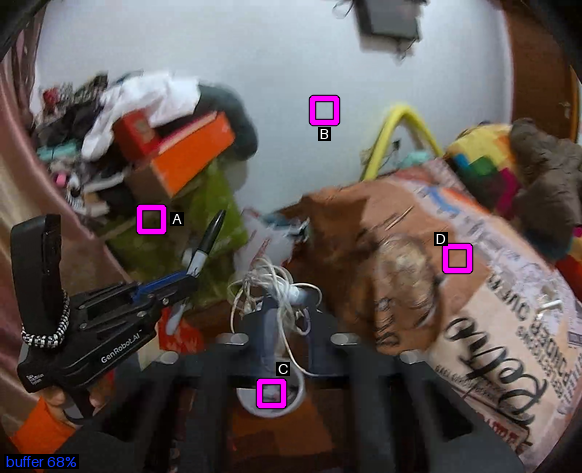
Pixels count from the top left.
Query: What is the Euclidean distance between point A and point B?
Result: ~910 millimetres
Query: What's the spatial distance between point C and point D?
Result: ~678 millimetres
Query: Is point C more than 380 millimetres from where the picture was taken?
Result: yes
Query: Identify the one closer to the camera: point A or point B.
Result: point A
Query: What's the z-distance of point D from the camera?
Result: ~336 millimetres
